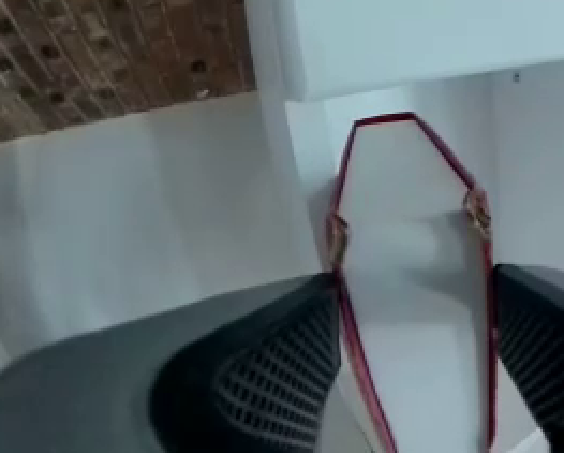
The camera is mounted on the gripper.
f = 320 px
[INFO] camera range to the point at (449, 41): 9.4cm
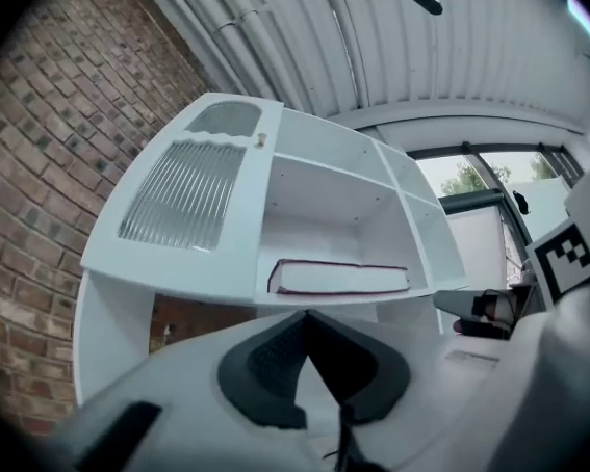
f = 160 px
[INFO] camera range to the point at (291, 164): 37.6cm
